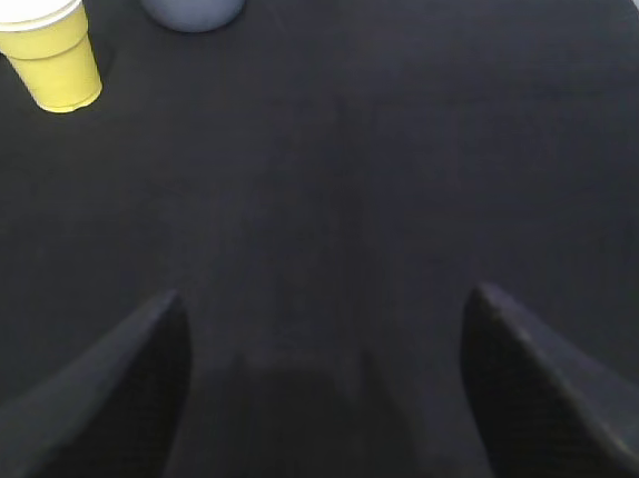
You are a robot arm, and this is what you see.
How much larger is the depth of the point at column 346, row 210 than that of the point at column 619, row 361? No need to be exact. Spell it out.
two inches
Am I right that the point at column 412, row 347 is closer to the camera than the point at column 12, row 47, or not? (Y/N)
Y
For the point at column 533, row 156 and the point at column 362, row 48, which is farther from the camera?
the point at column 362, row 48
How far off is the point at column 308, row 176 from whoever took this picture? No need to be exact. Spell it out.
thirteen inches
